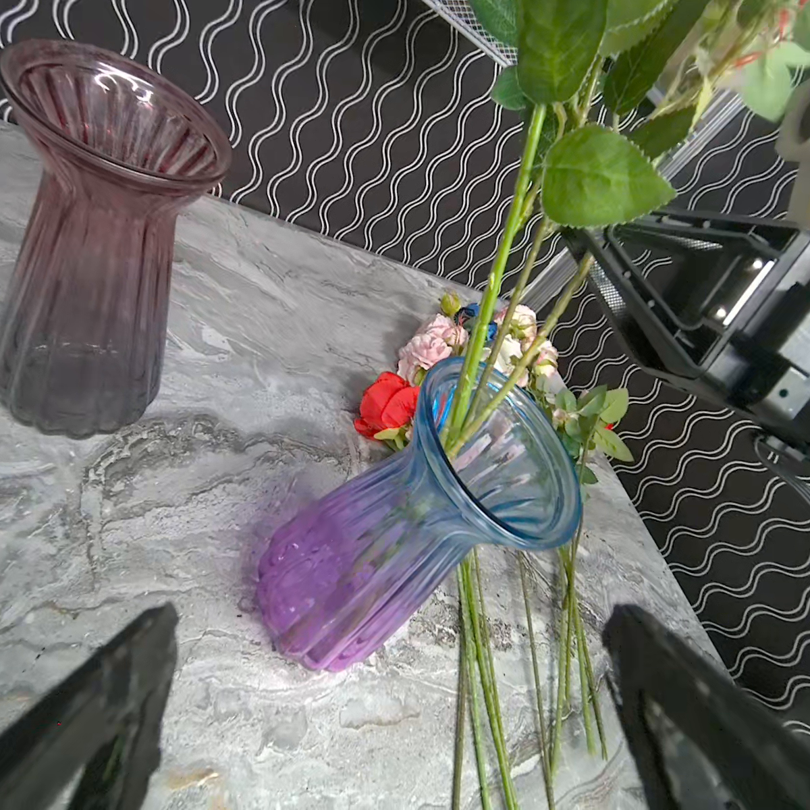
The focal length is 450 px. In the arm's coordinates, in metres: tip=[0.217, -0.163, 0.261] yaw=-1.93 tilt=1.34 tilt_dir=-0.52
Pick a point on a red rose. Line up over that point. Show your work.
Red rose: pixel (390, 397)
Spot straight below the gripper: (138, 799)
Gap right in the image ≈ 0.119 m
Gap up in the image ≈ 0.302 m
Image right, in the arm's axes = (cos(yaw), sin(yaw)) = (cos(-1.93), sin(-1.93)) = (-0.352, -0.936)
Image up, in the arm's axes = (-sin(yaw), cos(yaw)) = (0.936, -0.352)
Move = gap right · image right + gap up · image up = 0.119 · (-0.352, -0.936) + 0.302 · (0.936, -0.352) = (0.241, -0.218) m
Target = tip + move = (0.217, -0.163) + (0.241, -0.218) = (0.458, -0.381) m
Length of the move = √(0.241² + (-0.218)²) = 0.325 m
Lined up to begin with (within 0.02 m)? 0.325 ≥ 0.02, so no
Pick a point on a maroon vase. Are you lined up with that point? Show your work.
Maroon vase: pixel (133, 147)
Spot straight below the gripper: (138, 799)
Gap right in the image ≈ -0.133 m
Gap up in the image ≈ 0.231 m
Image right, in the arm's axes = (cos(yaw), sin(yaw)) = (cos(-1.93), sin(-1.93)) = (-0.352, -0.936)
Image up, in the arm's axes = (-sin(yaw), cos(yaw)) = (0.936, -0.352)
Move = gap right · image right + gap up · image up = -0.133 · (-0.352, -0.936) + 0.231 · (0.936, -0.352) = (0.263, 0.043) m
Target = tip + move = (0.217, -0.163) + (0.263, 0.043) = (0.480, -0.120) m
Length of the move = √(0.263² + 0.043²) = 0.266 m
Lined up (within 0.02 m)? 0.266 ≥ 0.02, so no
